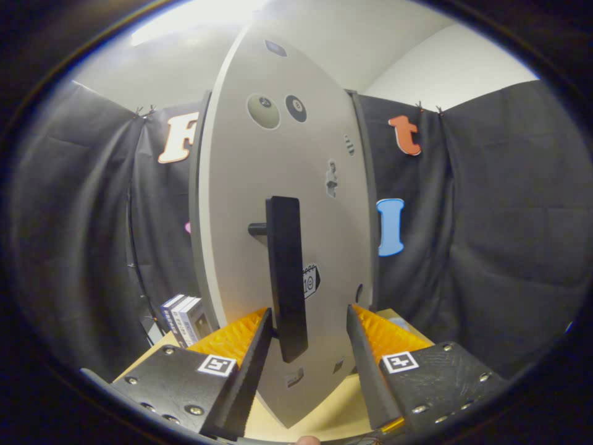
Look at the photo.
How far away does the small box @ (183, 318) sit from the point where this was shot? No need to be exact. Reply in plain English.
In this image, the depth of the small box @ (183, 318) is roughly 52 cm.

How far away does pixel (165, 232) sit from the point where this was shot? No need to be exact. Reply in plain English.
In this image, the depth of pixel (165, 232) is roughly 85 cm.

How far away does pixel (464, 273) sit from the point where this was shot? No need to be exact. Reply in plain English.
In this image, the depth of pixel (464, 273) is roughly 89 cm.

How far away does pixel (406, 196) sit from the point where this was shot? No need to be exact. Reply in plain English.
In this image, the depth of pixel (406, 196) is roughly 102 cm.

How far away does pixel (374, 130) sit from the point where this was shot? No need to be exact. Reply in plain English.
In this image, the depth of pixel (374, 130) is roughly 98 cm.

